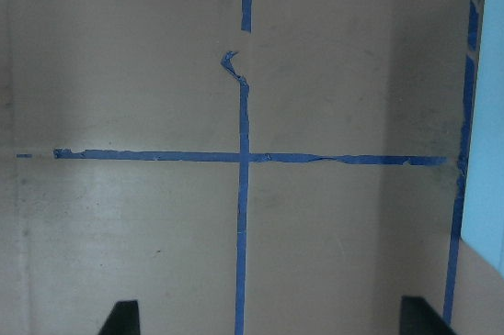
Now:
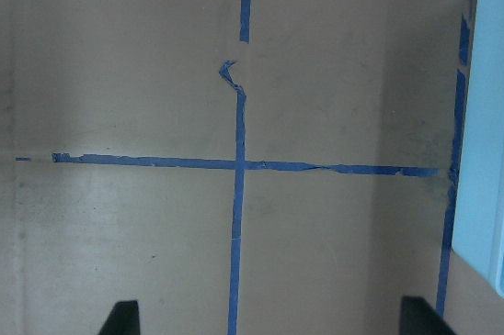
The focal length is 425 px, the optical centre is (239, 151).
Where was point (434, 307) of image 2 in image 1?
[443, 297]
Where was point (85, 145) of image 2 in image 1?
[87, 140]
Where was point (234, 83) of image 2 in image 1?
[236, 74]
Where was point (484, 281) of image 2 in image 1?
[494, 271]
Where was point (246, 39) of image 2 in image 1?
[247, 29]
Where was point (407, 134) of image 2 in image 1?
[415, 123]
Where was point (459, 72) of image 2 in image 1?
[468, 57]
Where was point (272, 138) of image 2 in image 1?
[276, 129]
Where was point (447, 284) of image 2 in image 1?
[456, 274]
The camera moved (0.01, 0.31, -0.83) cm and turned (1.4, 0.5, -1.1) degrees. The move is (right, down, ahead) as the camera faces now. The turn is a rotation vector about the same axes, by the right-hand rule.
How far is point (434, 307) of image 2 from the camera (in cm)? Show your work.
Same point in image 1: (443, 297)
Lens distortion: small
With the camera's turn undone = (443, 297) rotated by (-1.4, -0.5, 1.1) degrees = (437, 312)
Shift in y = 312 − 307 = 5 px, too small to triangulate
Estimated depth ≈ 48.9 cm
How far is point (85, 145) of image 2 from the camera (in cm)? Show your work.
Same point in image 1: (87, 140)
Lens distortion: small
With the camera's turn undone = (87, 140) rotated by (-1.4, -0.5, 1.1) degrees = (83, 147)
Shift in x = 83 − 85 = -2 px, too small to triangulate
Estimated depth ≈ 47.4 cm
